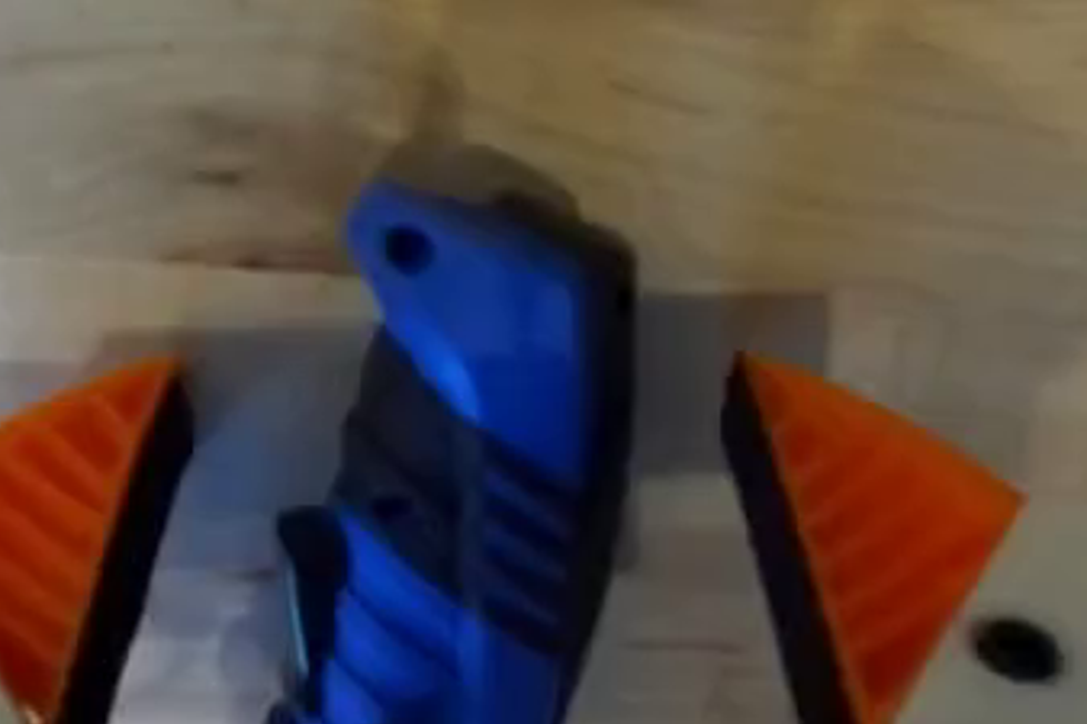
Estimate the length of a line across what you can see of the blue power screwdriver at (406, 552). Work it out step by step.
True size ≈ 5.2 cm
Edge pixels: (282, 530), (602, 589)
Apparent size = √((602 - 282)² + (589 - 530)²) = 325 px
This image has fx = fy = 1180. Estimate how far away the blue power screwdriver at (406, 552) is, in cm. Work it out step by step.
Distance = focal length × true size / apparent size = 1180 × 5.2 / 325 = 18.9 cm
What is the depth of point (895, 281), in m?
0.207
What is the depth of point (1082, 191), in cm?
20.4
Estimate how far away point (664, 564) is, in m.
0.224
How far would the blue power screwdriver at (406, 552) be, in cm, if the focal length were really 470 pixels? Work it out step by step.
Distance = focal length × true size / apparent size = 470 × 5.2 / 325 = 7.5 cm
